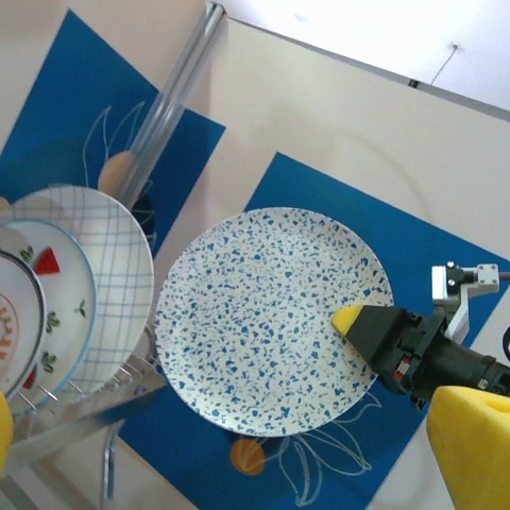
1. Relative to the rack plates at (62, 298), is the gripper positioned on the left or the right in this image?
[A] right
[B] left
A
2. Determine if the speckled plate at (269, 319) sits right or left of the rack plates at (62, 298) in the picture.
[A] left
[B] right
B
